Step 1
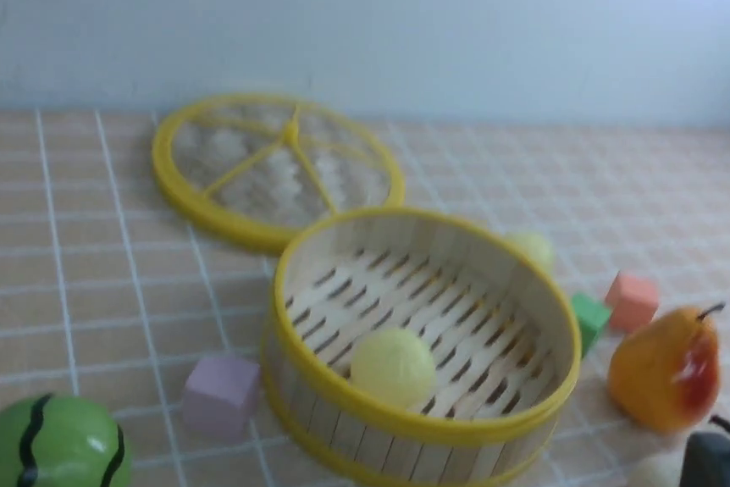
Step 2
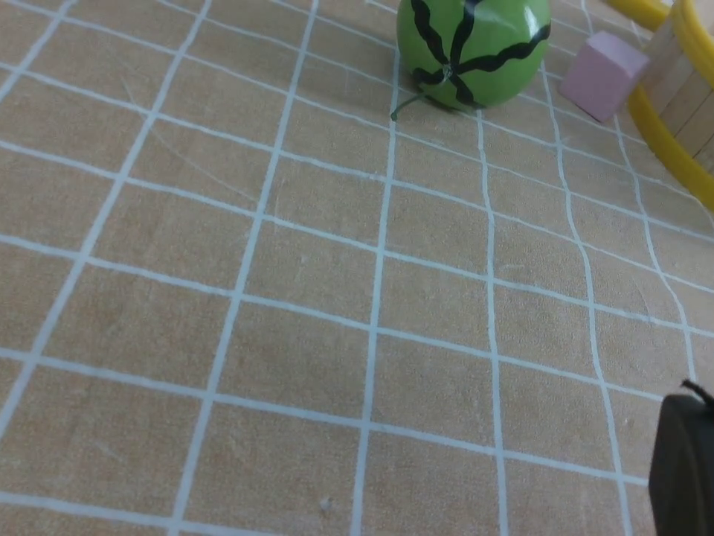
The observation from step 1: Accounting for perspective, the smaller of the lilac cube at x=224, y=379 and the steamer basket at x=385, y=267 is the lilac cube.
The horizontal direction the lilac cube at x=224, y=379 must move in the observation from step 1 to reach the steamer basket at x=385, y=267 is right.
